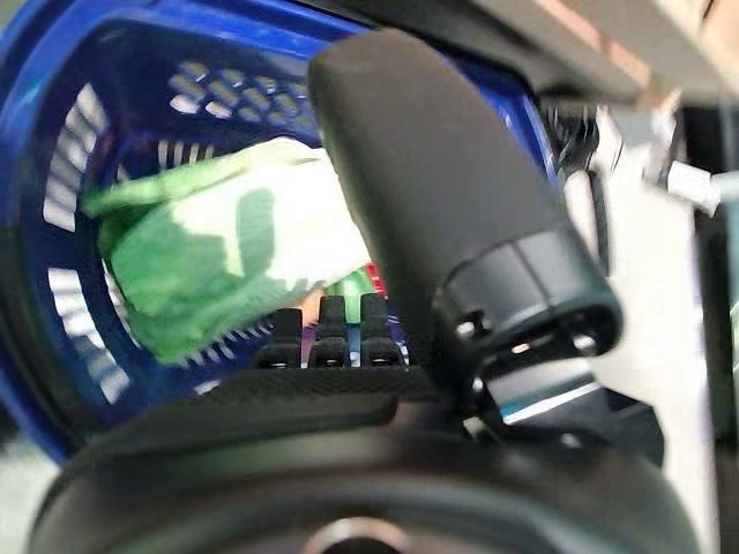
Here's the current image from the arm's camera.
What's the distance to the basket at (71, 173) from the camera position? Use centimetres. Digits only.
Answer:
24.5
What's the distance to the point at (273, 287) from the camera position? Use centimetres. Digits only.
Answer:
37.6
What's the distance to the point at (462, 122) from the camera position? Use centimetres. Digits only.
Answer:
7.0
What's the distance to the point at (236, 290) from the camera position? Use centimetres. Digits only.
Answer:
35.6
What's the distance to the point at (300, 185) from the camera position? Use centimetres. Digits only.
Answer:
35.9
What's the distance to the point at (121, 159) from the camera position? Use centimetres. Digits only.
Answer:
33.3
